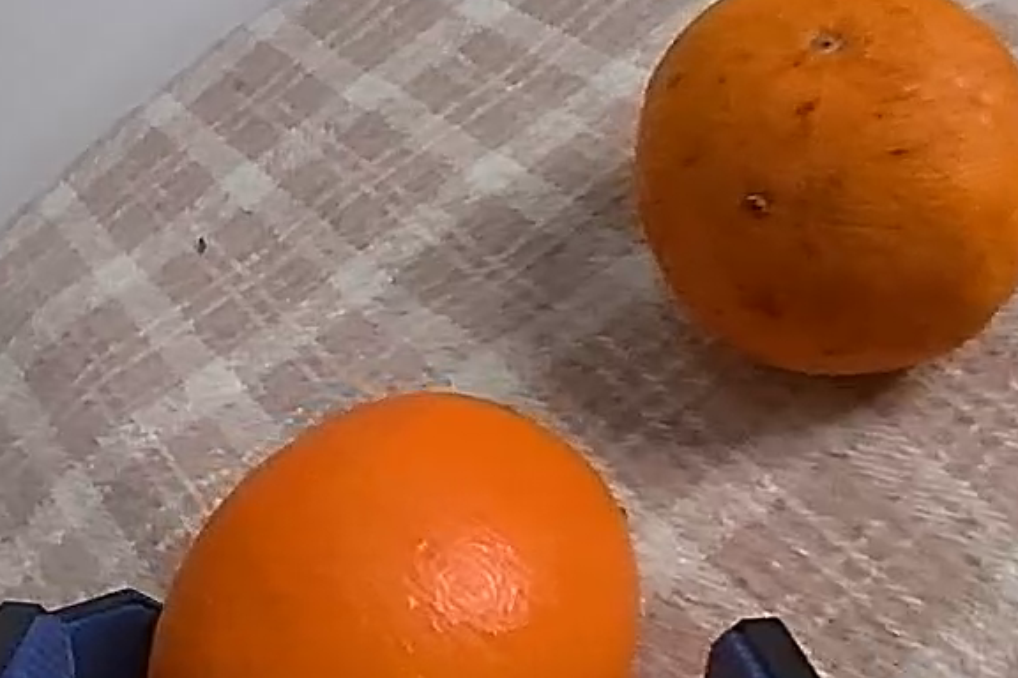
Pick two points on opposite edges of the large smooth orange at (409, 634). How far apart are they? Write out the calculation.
Real size ≈ 6.3 cm
Edge pixels: (167, 596), (633, 670)
Size in pixels = sqrt((633 - 167)^2 + (670 - 596)^2) = 472 px
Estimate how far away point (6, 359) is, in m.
0.26
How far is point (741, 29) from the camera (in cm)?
16.4
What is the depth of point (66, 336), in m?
0.26
